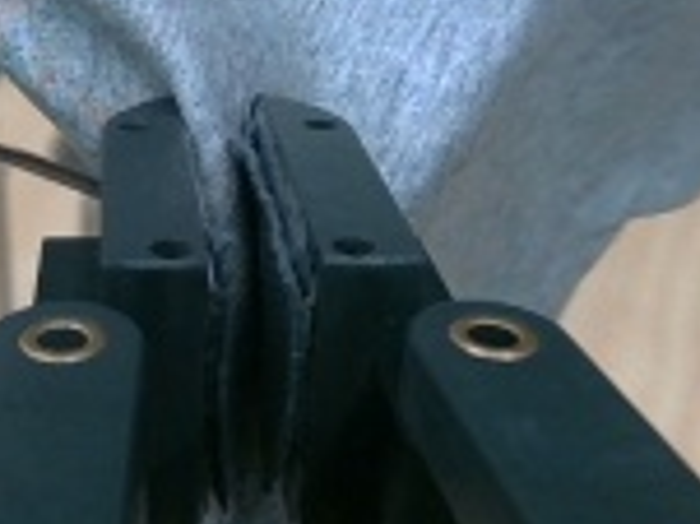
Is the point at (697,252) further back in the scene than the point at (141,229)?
yes
